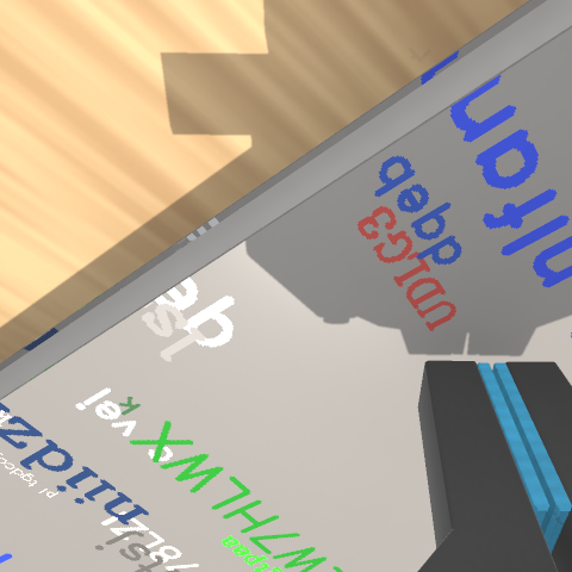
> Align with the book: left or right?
left
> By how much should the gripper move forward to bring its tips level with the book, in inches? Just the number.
0.4
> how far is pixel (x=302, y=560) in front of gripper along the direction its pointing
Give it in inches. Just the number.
0.4
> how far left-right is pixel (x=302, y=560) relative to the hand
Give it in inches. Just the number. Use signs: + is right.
-1.2
